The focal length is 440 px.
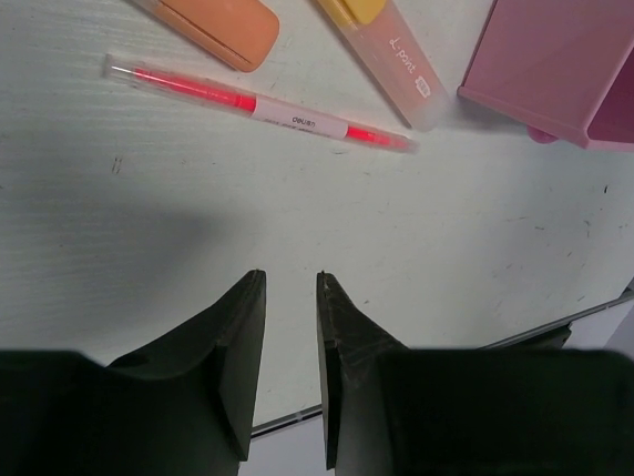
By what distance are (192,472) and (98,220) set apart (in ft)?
0.418

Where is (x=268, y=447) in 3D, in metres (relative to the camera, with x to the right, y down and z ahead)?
(-0.037, 0.159, 0.329)

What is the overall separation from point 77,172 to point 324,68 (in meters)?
0.108

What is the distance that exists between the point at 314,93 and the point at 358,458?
0.159 meters

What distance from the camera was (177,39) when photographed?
0.150 m

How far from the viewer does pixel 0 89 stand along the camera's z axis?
5.16 inches

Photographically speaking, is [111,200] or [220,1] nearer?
[220,1]

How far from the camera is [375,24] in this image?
17.0 centimetres

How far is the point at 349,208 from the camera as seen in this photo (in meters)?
0.240

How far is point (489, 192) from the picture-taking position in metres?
0.304

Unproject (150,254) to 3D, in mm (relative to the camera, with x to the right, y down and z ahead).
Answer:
(-74, 7, 191)

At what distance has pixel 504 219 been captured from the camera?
0.334 meters

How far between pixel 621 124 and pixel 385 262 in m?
0.149

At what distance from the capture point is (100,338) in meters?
0.201

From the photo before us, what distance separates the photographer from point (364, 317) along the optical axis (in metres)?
0.102

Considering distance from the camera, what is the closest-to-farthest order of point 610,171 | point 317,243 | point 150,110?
point 150,110, point 317,243, point 610,171

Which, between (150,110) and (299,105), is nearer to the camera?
(150,110)

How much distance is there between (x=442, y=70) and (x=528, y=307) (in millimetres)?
322

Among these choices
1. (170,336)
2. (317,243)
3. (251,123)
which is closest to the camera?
(170,336)

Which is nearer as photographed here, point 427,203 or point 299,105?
point 299,105

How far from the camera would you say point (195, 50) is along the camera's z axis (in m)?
0.155

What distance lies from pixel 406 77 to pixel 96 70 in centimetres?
12.6

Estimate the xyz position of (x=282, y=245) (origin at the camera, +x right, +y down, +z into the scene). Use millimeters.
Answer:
(-18, 4, 229)
